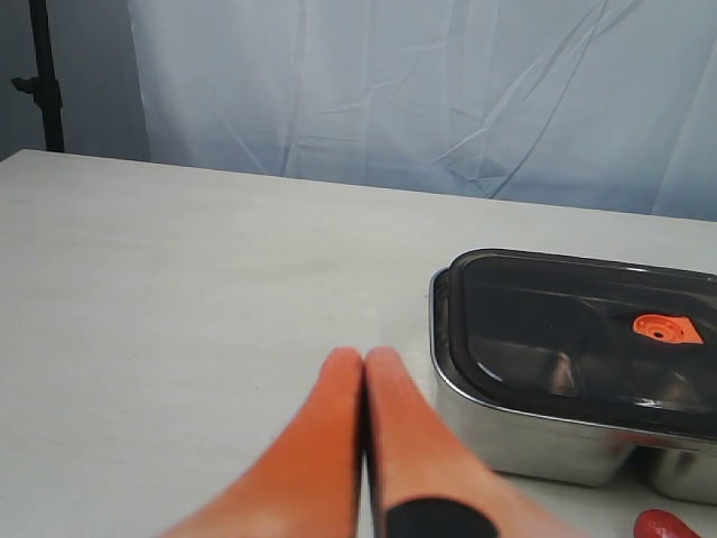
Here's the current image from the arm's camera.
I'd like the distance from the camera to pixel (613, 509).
32 cm.
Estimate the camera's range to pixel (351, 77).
69 cm.
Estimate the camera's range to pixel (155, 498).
30 cm.
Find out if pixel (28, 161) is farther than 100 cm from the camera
No.
